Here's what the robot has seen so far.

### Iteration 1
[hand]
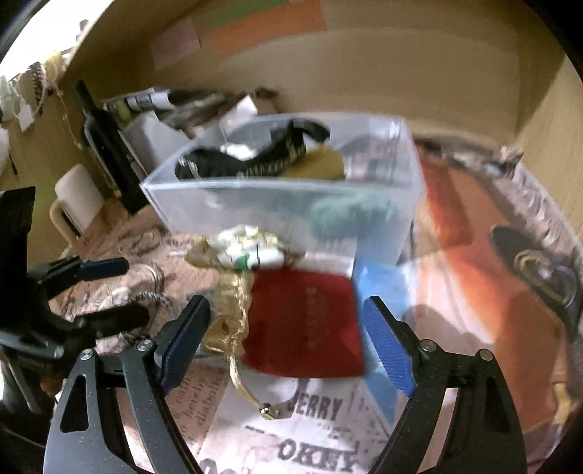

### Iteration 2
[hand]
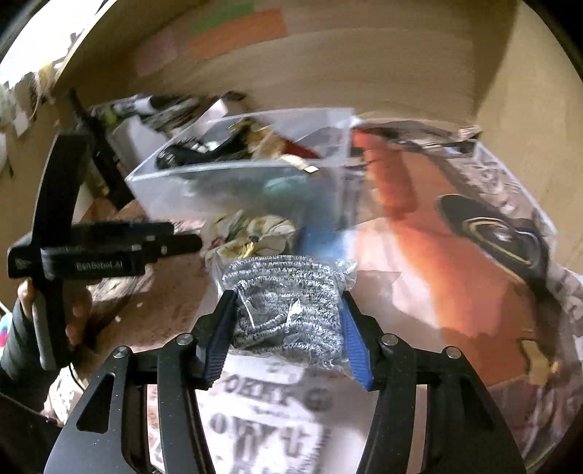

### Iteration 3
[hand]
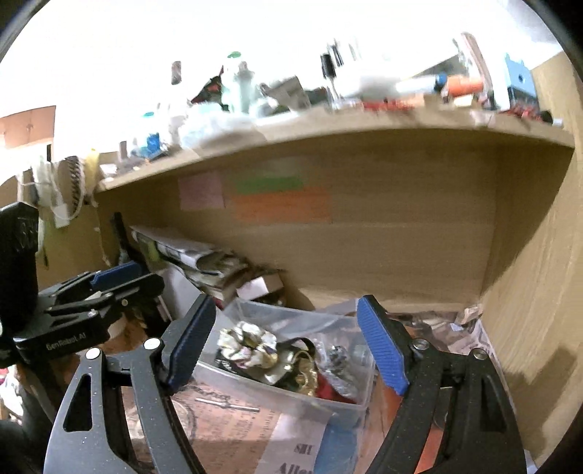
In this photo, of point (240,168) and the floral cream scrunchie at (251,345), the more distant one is point (240,168).
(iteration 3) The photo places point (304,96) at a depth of 6.2 inches.
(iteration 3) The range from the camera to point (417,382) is 2.0 inches.
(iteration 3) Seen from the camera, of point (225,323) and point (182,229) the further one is point (182,229).
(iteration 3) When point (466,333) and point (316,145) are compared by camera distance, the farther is point (466,333).
